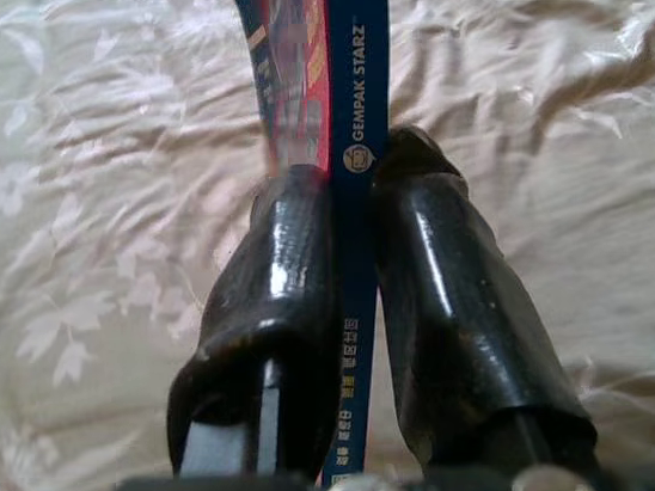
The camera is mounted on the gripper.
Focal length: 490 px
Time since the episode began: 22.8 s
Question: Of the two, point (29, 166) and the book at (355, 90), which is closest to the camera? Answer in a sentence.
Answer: The nearer one is the book at (355, 90).

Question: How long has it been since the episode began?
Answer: 22.8 s

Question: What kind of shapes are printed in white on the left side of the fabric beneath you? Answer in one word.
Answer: Leaves

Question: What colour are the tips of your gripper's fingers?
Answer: Shiny black

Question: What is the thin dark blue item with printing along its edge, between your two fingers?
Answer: It is a book, seen along its spine.

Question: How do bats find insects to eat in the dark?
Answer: Many bats use echolocation, making high-pitched calls and listening for the echoes.

